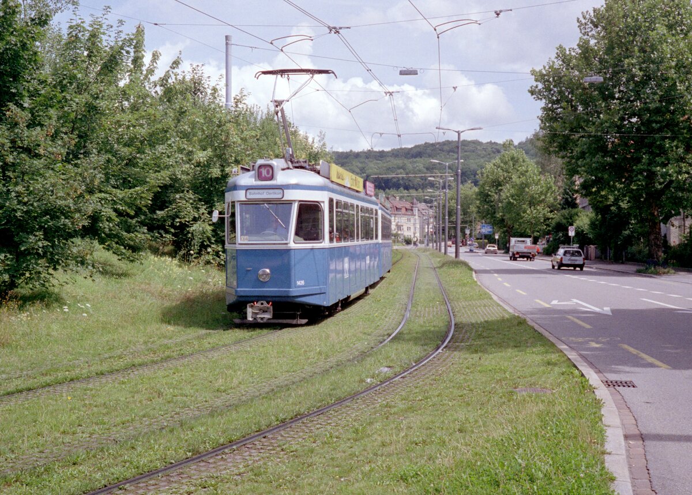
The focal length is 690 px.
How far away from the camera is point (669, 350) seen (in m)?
11.4

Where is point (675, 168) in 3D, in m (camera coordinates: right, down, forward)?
(16.62, -3.97, 34.75)

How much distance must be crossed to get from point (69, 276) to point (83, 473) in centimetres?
1287

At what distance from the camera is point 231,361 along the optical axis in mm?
10391

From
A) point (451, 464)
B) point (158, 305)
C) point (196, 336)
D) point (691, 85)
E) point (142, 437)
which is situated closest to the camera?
point (451, 464)

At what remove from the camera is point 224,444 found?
6316mm

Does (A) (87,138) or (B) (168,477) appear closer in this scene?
(B) (168,477)

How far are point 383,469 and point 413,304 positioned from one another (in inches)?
554

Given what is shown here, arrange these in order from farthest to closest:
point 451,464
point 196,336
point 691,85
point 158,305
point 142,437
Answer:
1. point 691,85
2. point 158,305
3. point 196,336
4. point 142,437
5. point 451,464

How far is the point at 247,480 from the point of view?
210 inches

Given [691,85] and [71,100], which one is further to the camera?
[691,85]

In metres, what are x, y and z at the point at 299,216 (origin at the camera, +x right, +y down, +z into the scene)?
(-0.98, -0.65, 14.61)

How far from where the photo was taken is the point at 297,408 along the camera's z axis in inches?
297

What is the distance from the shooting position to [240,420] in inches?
277

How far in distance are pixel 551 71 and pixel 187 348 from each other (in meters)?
34.9

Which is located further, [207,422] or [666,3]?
[666,3]

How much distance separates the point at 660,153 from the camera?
118 feet

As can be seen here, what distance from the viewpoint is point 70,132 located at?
18.3 metres

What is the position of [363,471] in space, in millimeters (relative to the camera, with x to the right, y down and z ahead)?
(137, 1741, 5355)

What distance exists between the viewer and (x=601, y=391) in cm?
789

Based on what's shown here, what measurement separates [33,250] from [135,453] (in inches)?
342

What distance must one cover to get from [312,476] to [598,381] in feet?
15.0

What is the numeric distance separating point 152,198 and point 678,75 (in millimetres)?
26606
